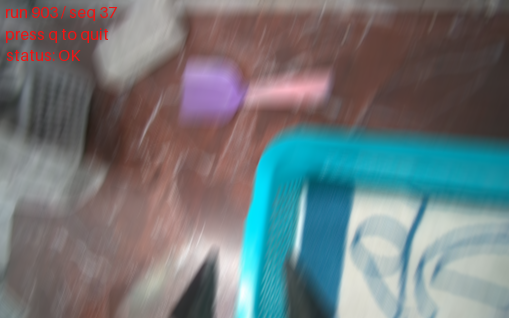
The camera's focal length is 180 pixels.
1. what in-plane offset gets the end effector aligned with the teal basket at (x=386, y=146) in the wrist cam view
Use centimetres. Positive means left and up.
[-8.8, 4.4]
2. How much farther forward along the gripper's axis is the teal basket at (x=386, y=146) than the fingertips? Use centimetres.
4.2
